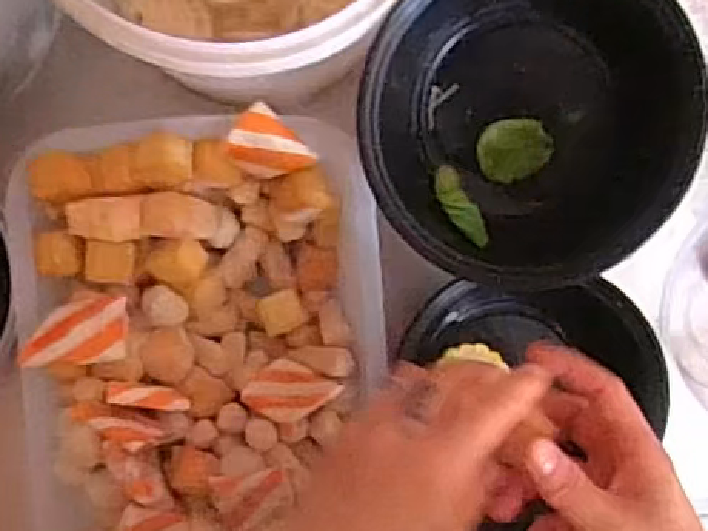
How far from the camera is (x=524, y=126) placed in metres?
0.488

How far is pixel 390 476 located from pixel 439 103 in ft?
0.759

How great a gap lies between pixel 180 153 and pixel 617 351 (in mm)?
290

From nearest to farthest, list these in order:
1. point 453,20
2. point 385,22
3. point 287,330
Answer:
point 385,22 → point 453,20 → point 287,330

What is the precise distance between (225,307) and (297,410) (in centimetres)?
8.8

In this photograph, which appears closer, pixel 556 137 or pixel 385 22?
pixel 385 22

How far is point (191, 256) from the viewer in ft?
1.749

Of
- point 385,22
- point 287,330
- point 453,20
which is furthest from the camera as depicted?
point 287,330

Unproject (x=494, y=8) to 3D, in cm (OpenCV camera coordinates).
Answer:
(7.7, -13.9, 47.1)

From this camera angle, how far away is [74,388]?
1.663 feet

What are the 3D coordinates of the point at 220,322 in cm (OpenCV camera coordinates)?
(-8.3, 3.6, 55.1)

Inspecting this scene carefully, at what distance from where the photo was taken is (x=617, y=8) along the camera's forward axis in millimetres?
427

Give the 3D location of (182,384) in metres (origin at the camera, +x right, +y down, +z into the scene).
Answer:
(-0.102, 0.072, 0.523)

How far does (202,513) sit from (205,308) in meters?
0.125

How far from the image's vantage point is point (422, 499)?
0.364 m

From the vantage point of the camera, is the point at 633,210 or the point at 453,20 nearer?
the point at 633,210

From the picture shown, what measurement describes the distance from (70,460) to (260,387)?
11.7 centimetres

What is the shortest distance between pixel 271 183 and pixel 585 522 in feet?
0.877

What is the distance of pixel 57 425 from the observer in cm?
50.7

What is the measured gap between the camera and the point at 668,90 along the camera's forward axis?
42.2cm

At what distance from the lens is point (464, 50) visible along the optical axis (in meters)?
0.495

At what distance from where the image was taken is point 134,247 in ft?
1.743

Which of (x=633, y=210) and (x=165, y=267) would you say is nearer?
(x=633, y=210)
